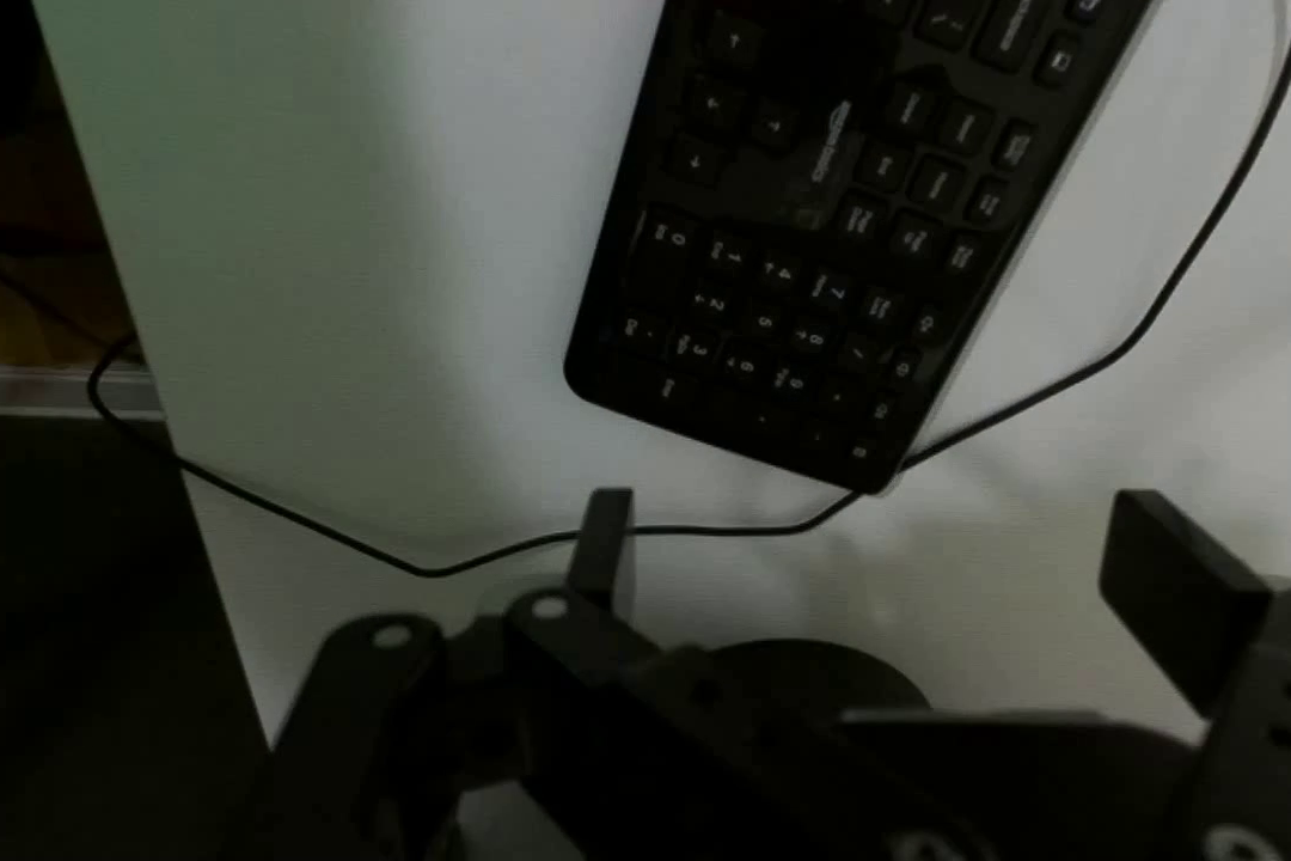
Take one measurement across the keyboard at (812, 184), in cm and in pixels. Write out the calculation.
True size ≈ 13.6 cm
Opposite edges: (631, 127), (1017, 250)
Size in the image = sqrt((1017 - 631)^2 + (250 - 127)^2) = 405 px
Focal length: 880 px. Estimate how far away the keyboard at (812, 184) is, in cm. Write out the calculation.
Distance from the camera = focal length * true size / size in the image = 880 * 13.6 / 405 = 29.6 cm
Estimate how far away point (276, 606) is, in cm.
41.6
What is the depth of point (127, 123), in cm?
29.4
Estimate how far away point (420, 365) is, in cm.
34.3
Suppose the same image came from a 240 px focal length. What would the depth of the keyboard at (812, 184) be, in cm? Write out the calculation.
Distance from the camera = focal length * true size / size in the image = 240 * 13.6 / 405 = 8.1 cm
